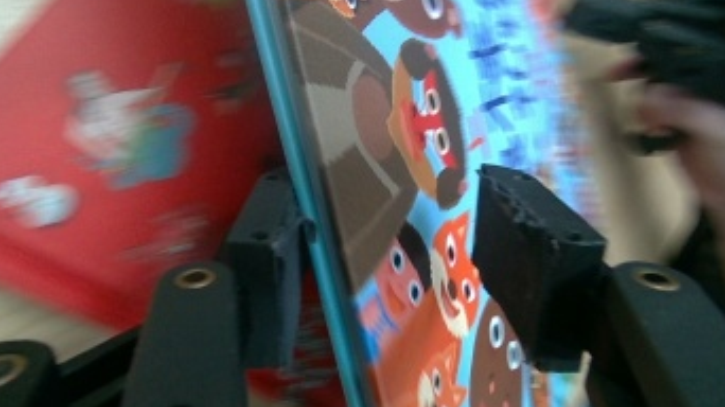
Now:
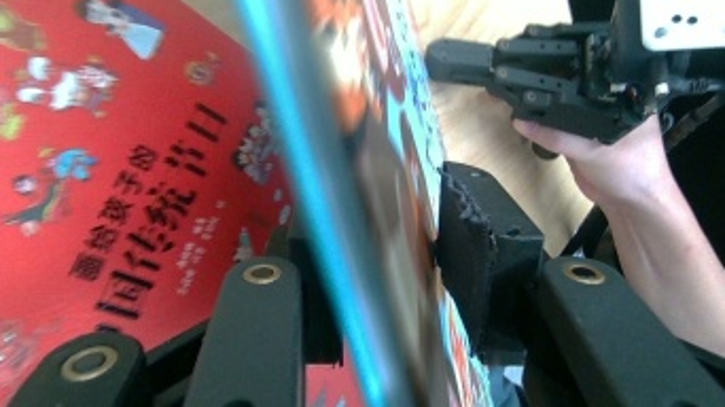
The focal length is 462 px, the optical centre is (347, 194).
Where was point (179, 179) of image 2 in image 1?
hidden
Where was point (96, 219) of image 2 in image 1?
hidden
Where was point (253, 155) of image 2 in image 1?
hidden
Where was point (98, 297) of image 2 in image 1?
hidden
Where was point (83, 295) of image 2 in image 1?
hidden
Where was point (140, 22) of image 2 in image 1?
out of view
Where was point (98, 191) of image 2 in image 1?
hidden
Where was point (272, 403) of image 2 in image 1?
on the gripper
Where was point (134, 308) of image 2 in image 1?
hidden
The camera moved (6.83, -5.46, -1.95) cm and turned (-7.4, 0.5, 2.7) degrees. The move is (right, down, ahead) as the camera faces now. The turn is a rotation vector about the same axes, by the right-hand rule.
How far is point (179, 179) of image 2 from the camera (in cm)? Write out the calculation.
Match in image 1: hidden, so can't triangulate
Depth ≈ 18.8 cm
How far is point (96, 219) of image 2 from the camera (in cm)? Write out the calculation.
Match in image 1: hidden, so can't triangulate
Depth ≈ 16.9 cm
